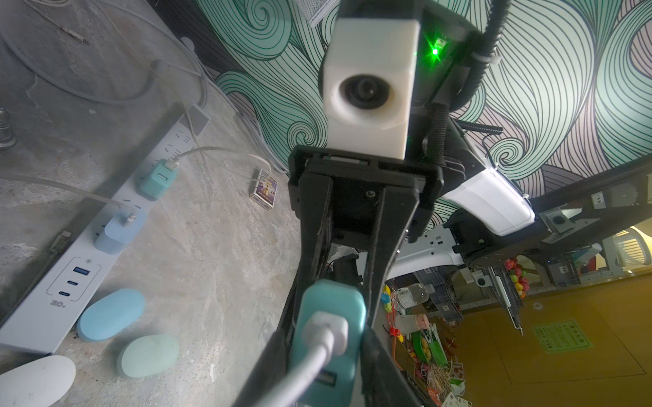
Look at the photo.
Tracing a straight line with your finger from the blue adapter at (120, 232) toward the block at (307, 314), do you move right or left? right
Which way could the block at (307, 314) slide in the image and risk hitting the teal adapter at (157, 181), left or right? left
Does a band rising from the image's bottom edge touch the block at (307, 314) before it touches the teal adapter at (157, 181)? yes
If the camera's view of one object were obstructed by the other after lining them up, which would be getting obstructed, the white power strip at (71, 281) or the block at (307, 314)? the white power strip
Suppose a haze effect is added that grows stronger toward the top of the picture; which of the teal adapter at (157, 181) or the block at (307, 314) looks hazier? the teal adapter
